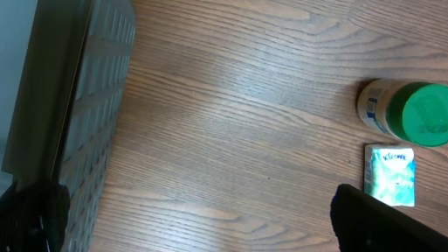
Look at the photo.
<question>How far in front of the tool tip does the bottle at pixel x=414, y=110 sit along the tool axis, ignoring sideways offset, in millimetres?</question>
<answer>Around 179 mm forward.</answer>
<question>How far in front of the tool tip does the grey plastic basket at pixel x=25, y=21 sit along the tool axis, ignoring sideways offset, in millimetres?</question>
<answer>Around 284 mm forward.</answer>
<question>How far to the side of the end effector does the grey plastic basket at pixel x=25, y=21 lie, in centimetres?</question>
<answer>It's 21.3 cm left.</answer>
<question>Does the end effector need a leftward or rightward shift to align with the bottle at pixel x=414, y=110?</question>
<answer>For the bottle at pixel x=414, y=110, it's right.</answer>
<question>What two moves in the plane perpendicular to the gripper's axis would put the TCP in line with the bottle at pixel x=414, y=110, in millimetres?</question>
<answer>Move the gripper 222 mm right and 68 mm down.</answer>
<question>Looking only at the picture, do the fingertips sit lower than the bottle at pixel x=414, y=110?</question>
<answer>Yes.</answer>
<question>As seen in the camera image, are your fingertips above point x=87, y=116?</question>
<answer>No.</answer>
